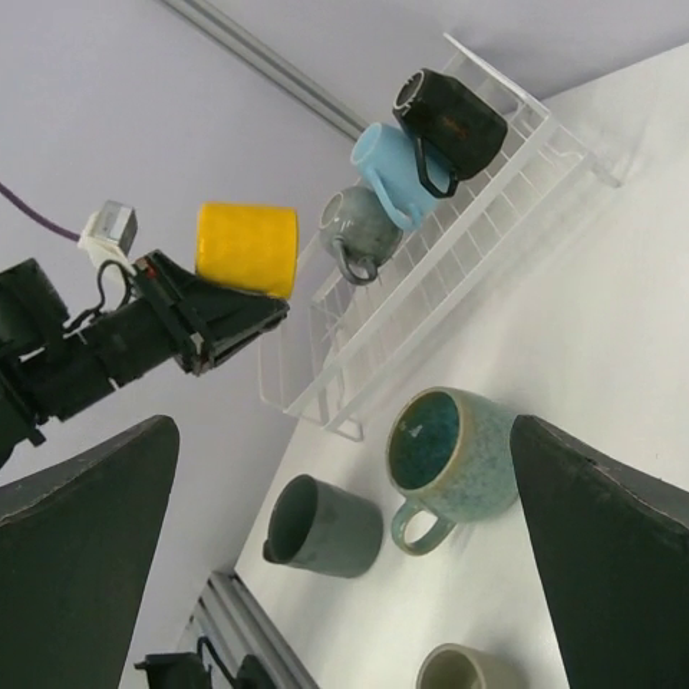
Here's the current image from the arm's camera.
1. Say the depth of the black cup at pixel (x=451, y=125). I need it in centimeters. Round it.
60cm
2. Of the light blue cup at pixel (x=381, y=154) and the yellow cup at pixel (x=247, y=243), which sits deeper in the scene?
The light blue cup
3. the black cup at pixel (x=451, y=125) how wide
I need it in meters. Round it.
0.12m
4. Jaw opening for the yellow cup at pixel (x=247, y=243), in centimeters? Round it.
8cm
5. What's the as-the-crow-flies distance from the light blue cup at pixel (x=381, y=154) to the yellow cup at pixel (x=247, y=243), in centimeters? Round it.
25cm
